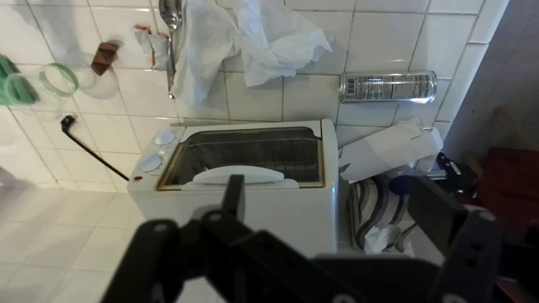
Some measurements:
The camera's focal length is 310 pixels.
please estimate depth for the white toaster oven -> 61.8 centimetres
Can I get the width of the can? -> 5.3 centimetres
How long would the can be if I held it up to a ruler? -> 16.6 centimetres
